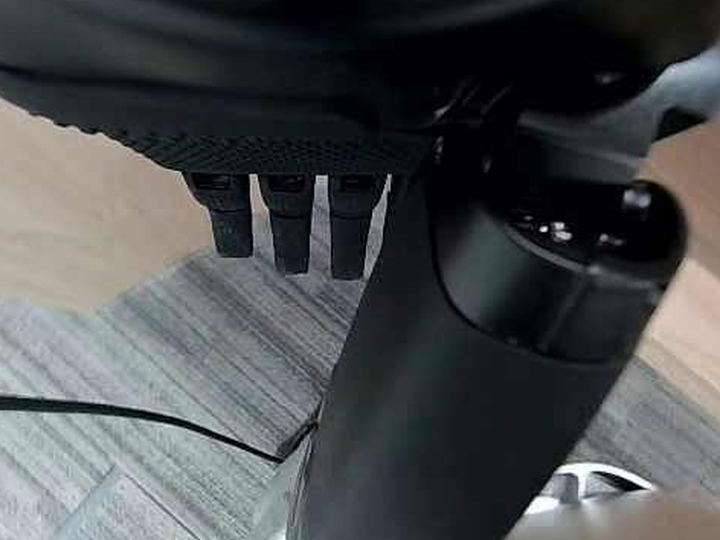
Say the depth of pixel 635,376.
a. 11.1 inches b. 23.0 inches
b
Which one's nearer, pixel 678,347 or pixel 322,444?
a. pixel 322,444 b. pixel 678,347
a
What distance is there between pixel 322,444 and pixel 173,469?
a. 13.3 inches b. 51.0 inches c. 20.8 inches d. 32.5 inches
c
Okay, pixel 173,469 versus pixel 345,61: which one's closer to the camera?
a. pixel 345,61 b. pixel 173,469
a
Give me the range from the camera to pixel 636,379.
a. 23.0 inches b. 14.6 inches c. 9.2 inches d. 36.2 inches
a
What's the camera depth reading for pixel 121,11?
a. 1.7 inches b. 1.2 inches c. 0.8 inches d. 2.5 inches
a
